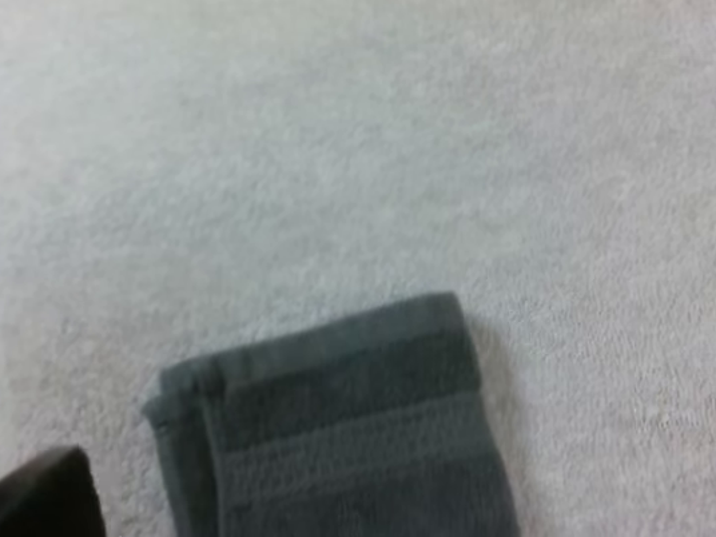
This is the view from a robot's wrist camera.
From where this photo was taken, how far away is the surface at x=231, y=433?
Around 31.5 cm.
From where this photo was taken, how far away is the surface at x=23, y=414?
Around 33.4 cm.
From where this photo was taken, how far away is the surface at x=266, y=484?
Around 31.1 cm.
